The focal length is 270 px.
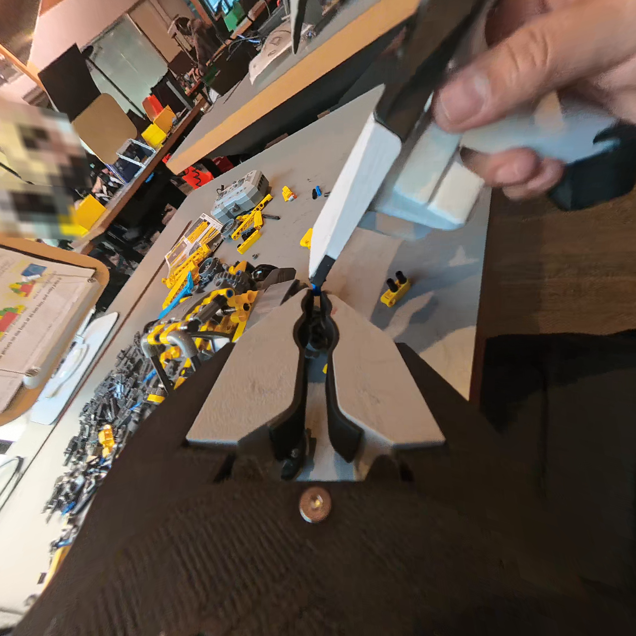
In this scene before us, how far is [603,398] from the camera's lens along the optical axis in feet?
0.618

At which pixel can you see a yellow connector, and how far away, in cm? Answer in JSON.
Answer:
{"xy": [395, 290], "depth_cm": 18.6}

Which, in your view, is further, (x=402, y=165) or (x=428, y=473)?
(x=402, y=165)

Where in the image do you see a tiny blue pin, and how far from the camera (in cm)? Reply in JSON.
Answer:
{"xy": [316, 288], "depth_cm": 13.2}

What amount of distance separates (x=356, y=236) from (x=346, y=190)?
0.153 metres

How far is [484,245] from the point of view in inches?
6.91

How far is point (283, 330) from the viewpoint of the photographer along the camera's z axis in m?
0.101

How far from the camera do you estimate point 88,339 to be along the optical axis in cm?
57.2

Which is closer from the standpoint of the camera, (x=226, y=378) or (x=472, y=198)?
(x=226, y=378)

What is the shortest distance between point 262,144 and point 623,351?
699 millimetres

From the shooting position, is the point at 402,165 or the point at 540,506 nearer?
the point at 402,165

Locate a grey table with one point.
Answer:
[344, 162]

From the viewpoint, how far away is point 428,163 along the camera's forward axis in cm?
10.8

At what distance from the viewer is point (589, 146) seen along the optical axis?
121 millimetres

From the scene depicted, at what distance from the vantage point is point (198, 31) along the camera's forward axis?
3.529 meters

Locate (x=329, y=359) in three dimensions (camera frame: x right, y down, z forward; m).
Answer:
(0.004, 0.014, 0.091)

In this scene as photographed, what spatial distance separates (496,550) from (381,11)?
0.513m

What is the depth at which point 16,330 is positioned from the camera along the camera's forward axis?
0.414 meters

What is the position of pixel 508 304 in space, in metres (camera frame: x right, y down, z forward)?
(0.565, -0.039, 0.791)

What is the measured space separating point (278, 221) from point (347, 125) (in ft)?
0.604
